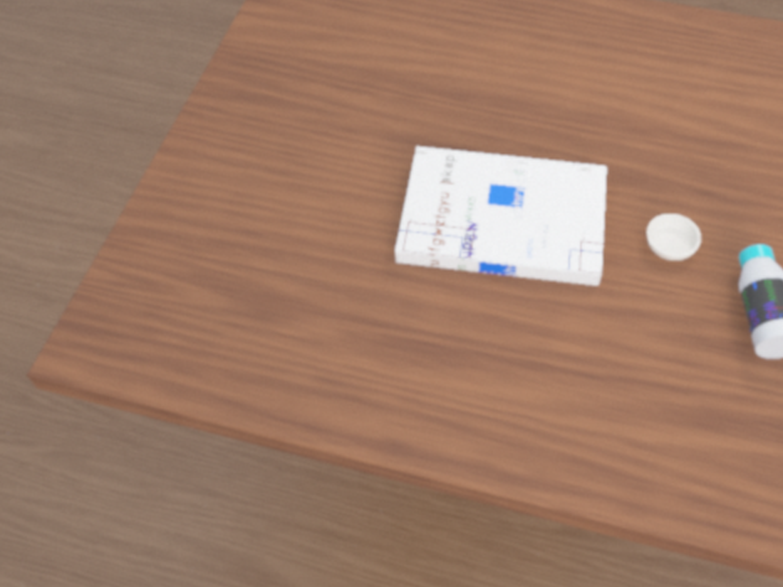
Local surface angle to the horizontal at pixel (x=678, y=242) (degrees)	1 deg
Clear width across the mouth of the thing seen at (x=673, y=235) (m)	0.047 m
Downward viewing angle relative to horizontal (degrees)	57 deg
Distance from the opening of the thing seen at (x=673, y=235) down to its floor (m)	0.013 m
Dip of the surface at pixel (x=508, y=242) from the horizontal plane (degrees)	0 deg
